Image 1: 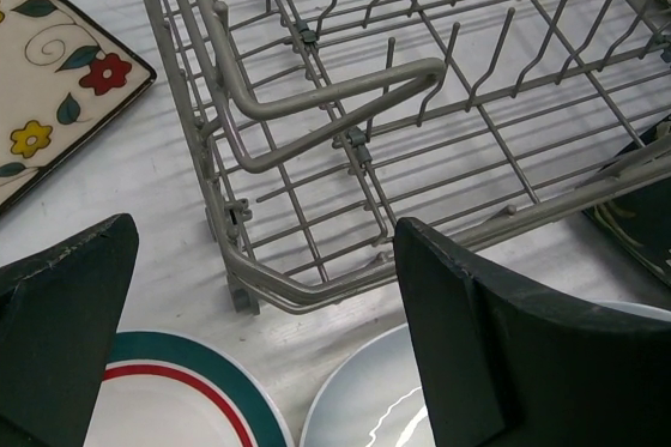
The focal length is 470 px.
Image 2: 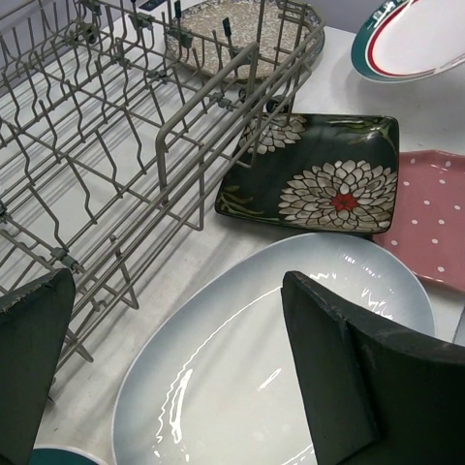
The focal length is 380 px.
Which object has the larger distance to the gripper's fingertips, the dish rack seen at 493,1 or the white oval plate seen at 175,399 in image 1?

The dish rack

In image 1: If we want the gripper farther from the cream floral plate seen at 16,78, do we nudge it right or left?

Right

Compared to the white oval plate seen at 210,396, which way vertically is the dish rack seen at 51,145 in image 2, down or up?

Up

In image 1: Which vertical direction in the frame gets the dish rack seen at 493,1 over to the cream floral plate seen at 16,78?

Down

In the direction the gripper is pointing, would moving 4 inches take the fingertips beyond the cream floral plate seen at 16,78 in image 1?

No

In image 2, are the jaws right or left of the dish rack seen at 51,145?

Right

